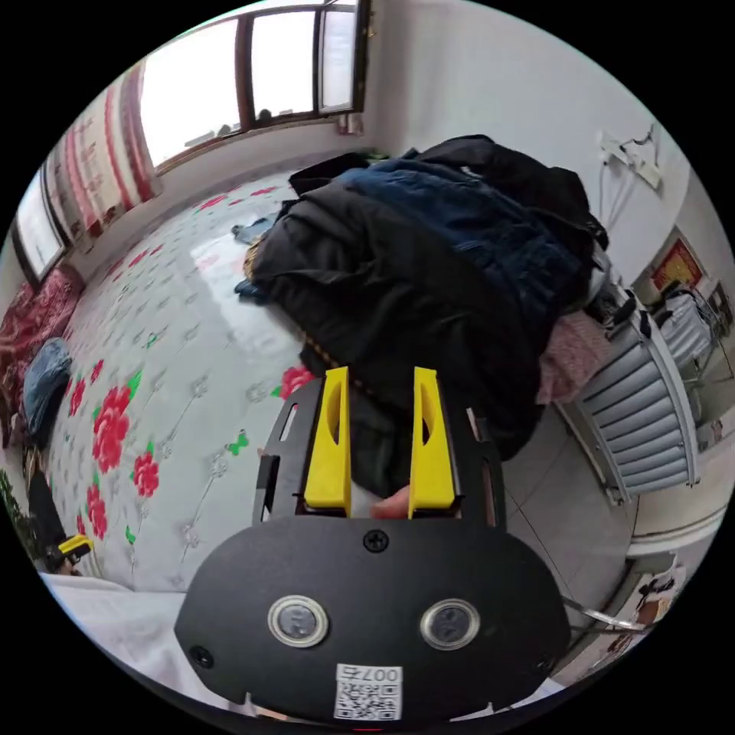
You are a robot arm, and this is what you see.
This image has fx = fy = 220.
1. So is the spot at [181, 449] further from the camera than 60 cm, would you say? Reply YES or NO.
NO
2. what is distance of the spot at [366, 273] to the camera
29 cm
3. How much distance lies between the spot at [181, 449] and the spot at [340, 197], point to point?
51 cm
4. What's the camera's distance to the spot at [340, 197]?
32 cm
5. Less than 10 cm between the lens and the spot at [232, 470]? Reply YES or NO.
NO
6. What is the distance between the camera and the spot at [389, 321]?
28 cm
